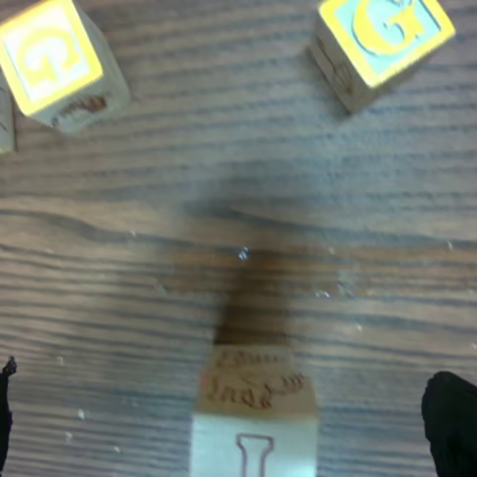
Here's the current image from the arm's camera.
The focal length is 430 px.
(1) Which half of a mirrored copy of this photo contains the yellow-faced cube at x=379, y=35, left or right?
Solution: left
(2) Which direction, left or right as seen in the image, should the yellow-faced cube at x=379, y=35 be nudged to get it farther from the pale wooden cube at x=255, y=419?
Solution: right
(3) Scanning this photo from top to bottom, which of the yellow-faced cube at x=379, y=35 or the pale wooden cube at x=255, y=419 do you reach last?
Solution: the pale wooden cube
